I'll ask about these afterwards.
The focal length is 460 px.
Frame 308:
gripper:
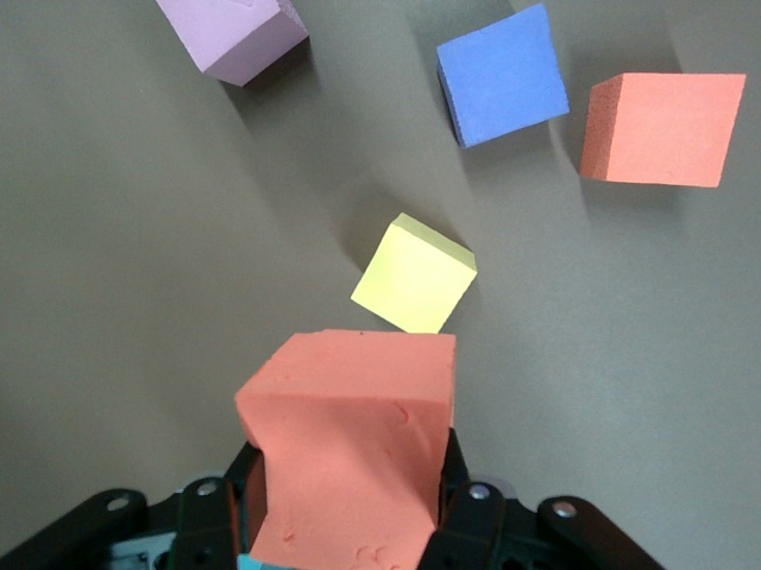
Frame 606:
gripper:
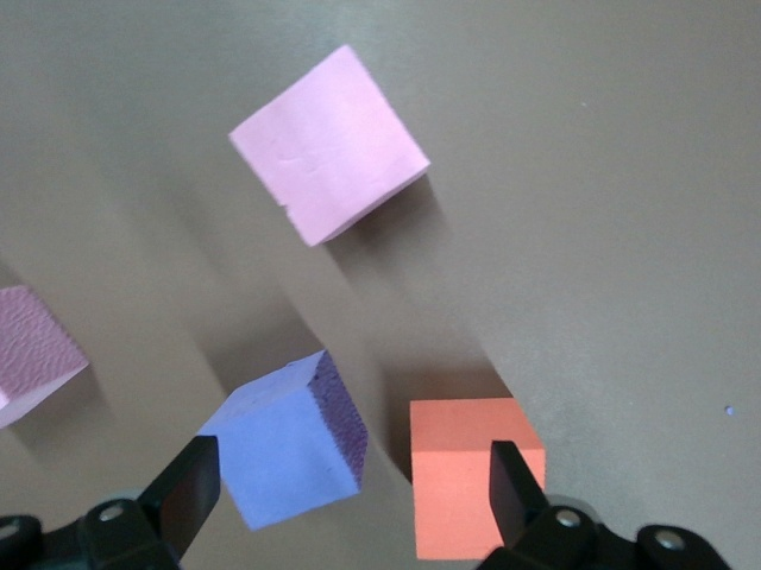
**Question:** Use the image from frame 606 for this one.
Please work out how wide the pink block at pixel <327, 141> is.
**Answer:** My estimate is 6.3 cm.

